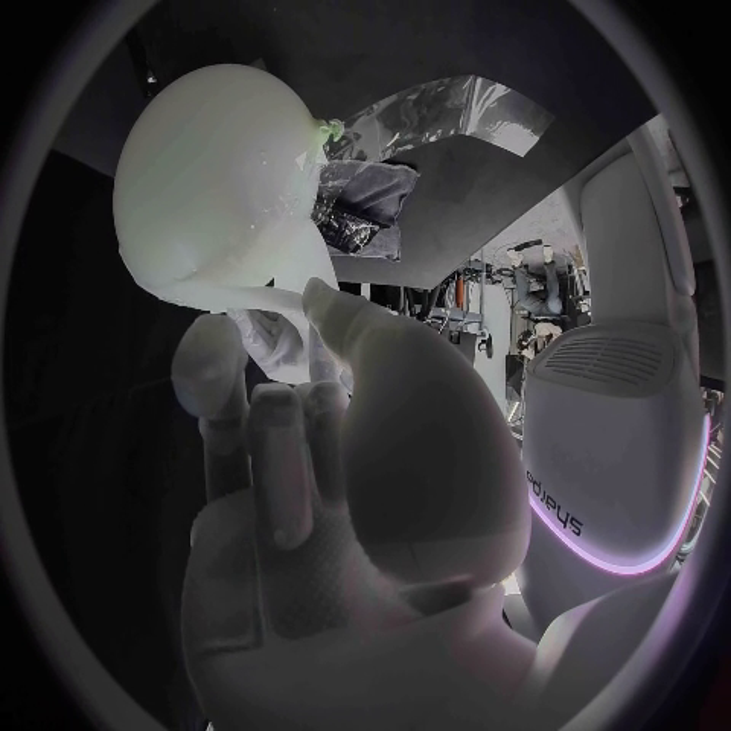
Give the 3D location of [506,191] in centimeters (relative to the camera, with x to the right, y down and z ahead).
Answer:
(20.1, -19.0, 19.9)

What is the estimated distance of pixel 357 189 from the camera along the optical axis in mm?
248

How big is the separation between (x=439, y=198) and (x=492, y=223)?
109 mm

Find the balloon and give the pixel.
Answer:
[206,153]

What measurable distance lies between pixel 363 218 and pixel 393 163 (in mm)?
96

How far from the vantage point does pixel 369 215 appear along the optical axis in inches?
11.94

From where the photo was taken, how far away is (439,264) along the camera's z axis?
0.484 m

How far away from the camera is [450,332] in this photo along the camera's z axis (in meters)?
1.431

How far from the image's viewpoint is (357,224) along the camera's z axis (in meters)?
0.306

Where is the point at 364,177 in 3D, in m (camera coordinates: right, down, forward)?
(0.007, -0.194, 0.224)

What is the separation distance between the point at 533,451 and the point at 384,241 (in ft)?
1.285

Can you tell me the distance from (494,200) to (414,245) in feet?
0.662

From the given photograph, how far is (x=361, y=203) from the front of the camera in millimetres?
273

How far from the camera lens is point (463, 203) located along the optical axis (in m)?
0.251

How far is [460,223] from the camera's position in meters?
0.301
